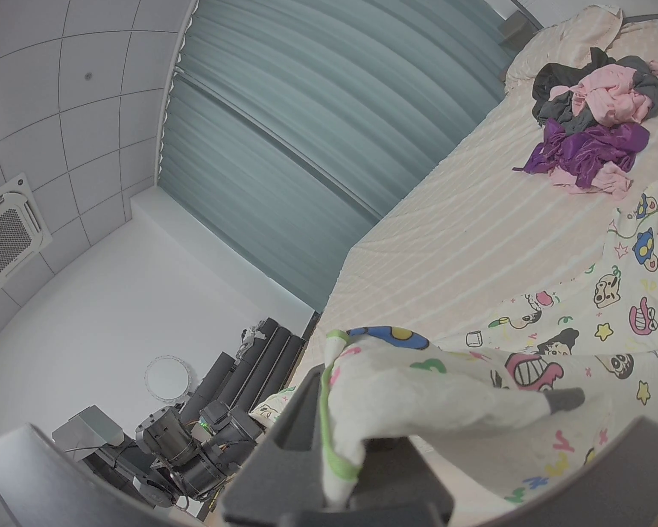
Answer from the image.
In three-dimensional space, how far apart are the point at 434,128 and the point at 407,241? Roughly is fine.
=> 1.0 metres
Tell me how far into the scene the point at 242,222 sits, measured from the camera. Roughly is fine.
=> 2.4 metres
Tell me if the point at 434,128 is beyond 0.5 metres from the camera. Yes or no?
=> Yes
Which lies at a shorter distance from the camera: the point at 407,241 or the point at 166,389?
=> The point at 407,241
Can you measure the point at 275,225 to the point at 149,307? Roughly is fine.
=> 1.8 metres
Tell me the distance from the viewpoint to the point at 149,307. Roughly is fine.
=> 2.1 metres
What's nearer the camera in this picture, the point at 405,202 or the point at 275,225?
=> The point at 405,202
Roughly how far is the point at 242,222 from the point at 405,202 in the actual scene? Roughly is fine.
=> 1.8 metres
